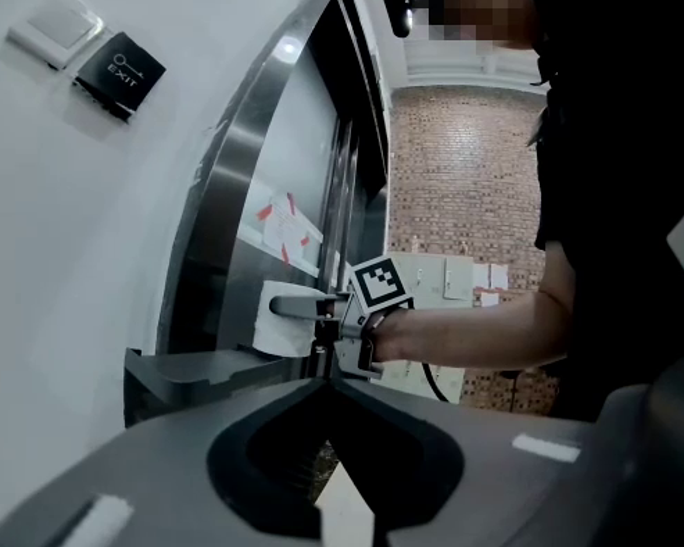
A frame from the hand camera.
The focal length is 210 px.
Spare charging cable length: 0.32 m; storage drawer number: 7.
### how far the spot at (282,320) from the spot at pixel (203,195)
0.194 m

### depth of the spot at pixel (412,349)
0.246 m

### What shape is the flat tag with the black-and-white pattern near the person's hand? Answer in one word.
Square

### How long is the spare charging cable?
The spare charging cable is 0.32 m long.

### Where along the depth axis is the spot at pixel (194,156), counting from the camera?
0.227 m

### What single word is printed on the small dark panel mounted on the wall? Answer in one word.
Exit

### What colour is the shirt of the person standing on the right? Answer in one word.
Black

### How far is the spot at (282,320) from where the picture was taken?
0.279 m

